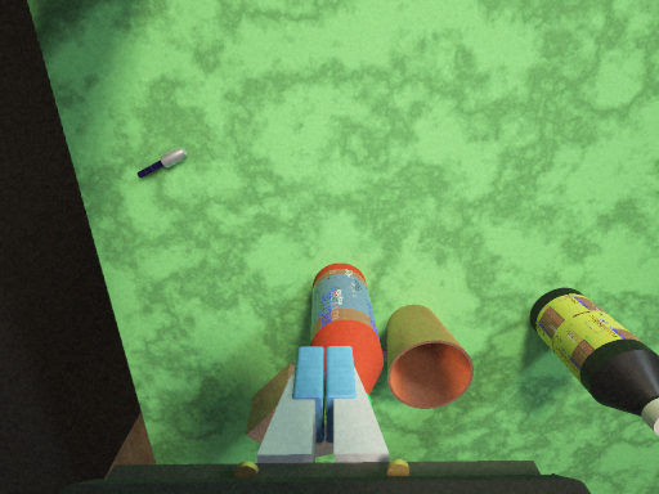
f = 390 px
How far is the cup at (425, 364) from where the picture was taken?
443 mm.
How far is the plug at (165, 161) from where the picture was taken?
368 mm.
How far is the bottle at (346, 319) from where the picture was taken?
325 mm.
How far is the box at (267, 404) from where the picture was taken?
450 mm.
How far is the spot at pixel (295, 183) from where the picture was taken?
392 mm.
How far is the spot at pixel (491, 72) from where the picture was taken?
356 mm.
